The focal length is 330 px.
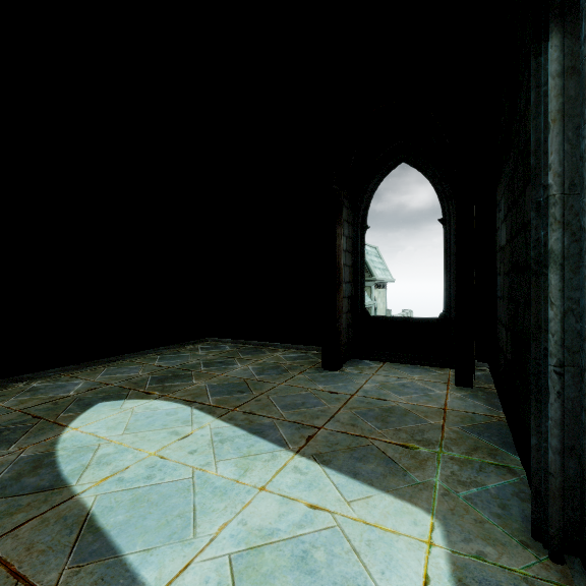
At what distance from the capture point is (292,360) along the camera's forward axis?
6.86 meters

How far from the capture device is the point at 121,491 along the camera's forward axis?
255 cm

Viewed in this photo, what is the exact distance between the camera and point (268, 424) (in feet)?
12.2

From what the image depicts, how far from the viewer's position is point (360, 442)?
3283mm

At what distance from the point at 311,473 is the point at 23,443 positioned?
2903mm

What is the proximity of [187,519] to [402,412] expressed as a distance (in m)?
2.72

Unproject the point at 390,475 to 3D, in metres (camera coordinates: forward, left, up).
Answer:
(2.70, -0.81, -1.51)

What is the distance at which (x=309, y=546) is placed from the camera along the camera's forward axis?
1989mm

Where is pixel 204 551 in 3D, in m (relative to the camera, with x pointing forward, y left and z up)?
(1.97, 0.51, -1.52)

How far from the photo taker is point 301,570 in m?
1.83

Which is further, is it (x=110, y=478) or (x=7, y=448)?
(x=7, y=448)

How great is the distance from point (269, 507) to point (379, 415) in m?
2.01

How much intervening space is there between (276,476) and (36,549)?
1555 millimetres

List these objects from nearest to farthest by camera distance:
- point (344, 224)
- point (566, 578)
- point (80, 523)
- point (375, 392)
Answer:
point (566, 578) → point (80, 523) → point (375, 392) → point (344, 224)

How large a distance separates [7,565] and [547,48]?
4.30 metres

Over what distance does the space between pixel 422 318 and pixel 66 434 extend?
5836 millimetres

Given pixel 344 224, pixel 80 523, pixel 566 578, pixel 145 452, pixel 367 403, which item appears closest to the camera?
pixel 566 578

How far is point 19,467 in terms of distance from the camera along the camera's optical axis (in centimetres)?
292

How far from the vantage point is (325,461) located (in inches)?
116

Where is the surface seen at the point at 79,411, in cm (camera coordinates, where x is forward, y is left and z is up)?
(418, 265, -147)

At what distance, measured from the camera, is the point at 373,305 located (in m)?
22.1

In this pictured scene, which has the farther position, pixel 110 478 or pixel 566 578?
pixel 110 478
